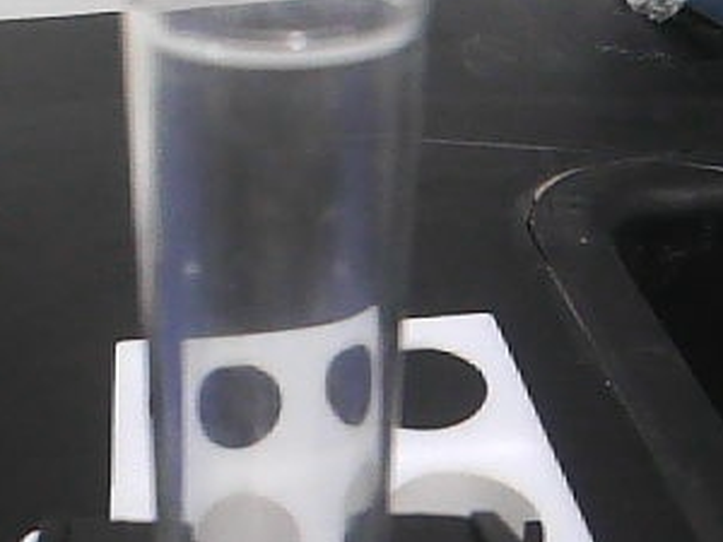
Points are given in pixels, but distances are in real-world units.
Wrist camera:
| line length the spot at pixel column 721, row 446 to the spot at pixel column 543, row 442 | 15.4cm |
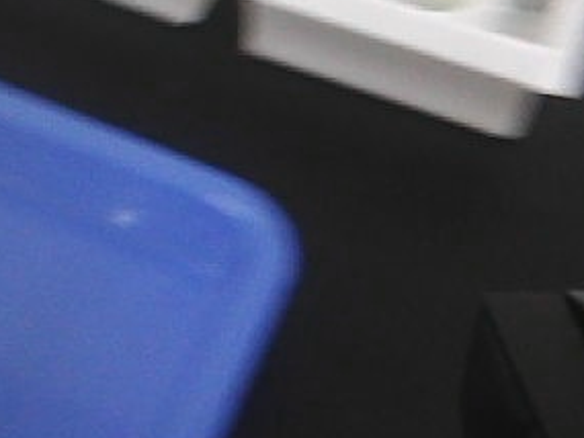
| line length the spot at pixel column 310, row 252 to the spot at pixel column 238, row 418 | 8.1cm |
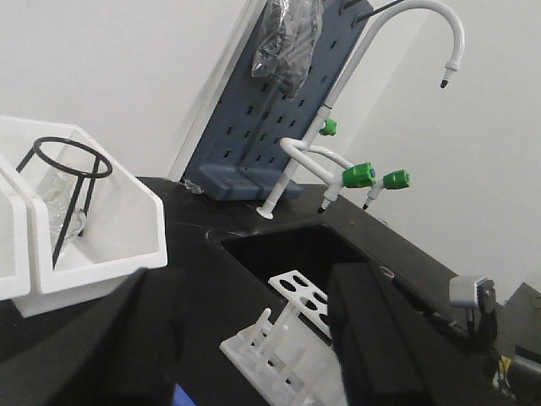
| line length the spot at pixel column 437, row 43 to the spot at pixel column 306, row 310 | 121.6cm |
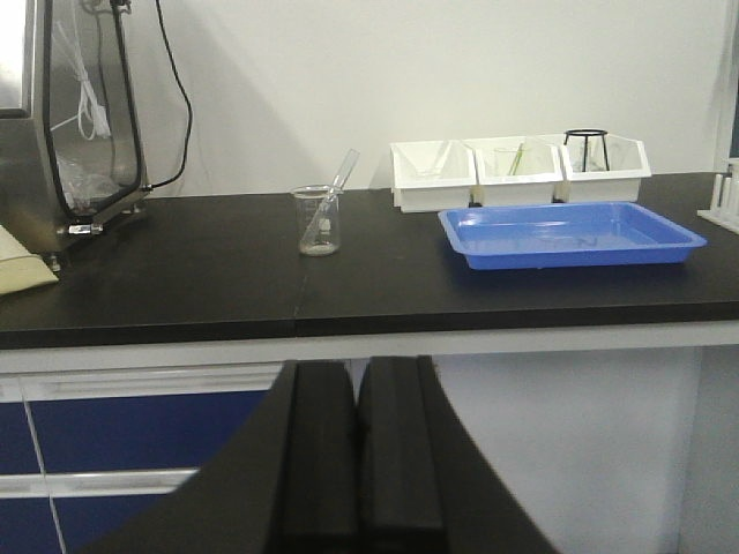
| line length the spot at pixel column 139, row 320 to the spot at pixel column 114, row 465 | 21.4cm |
